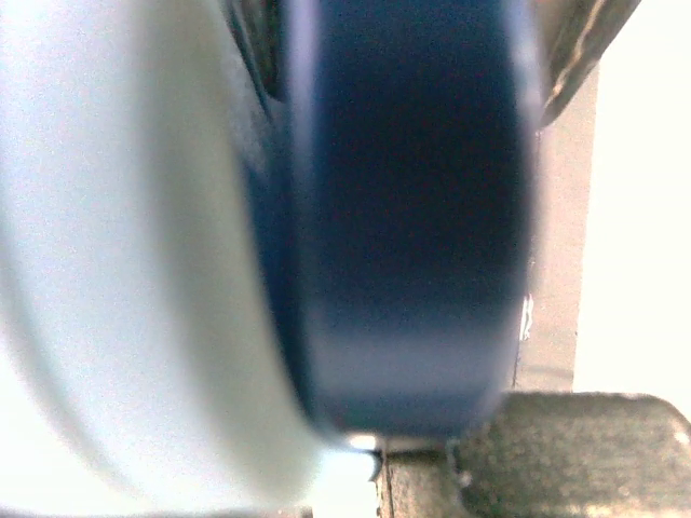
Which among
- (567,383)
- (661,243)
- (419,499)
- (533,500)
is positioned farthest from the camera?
(661,243)

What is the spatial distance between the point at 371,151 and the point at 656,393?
476 millimetres

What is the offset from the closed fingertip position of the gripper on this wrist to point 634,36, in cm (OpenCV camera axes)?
(28.4, -24.3, 26.1)

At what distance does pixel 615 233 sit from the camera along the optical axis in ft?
1.30

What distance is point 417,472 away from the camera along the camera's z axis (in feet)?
0.19

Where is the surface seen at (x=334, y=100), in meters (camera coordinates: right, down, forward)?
(-0.001, -0.017, 0.044)

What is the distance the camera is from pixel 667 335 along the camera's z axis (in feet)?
1.31

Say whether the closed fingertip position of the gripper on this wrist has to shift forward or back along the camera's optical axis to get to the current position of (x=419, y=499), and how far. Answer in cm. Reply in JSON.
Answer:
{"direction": "back", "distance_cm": 9.0}

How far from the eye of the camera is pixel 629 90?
40.6 centimetres

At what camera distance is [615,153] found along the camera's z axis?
1.310 feet

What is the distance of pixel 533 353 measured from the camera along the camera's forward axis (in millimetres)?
371

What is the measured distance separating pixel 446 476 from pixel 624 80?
1.595 ft

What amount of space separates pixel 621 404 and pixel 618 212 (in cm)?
43.7

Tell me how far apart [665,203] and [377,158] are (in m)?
0.48

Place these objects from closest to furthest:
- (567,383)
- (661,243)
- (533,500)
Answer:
(533,500) < (567,383) < (661,243)

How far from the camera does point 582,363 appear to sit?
1.252 ft

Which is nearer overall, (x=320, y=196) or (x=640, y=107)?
(x=320, y=196)

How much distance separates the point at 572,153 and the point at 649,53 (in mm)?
140

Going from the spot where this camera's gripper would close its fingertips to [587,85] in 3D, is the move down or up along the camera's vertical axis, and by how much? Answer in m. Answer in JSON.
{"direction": "up", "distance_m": 0.188}

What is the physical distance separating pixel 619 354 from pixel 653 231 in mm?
125

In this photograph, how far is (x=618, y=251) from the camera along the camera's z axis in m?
0.39

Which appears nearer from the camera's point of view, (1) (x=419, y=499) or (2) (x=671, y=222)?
(1) (x=419, y=499)

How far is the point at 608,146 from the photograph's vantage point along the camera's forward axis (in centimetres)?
39.8

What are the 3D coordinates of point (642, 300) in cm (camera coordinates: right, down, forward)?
(28.2, 3.6, 39.7)

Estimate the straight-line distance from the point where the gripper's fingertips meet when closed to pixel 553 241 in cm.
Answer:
30.2

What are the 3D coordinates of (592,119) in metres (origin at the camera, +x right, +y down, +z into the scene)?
(0.232, -0.136, 0.395)
